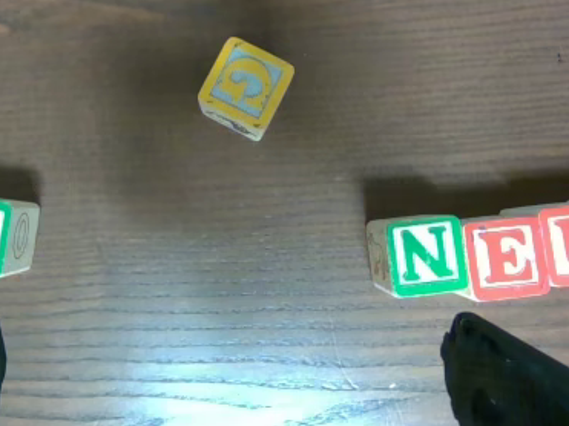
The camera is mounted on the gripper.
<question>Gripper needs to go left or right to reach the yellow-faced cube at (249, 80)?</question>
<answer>The answer is right.</answer>
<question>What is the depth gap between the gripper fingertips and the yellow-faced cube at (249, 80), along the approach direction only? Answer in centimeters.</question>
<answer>Approx. 12.3 cm.</answer>
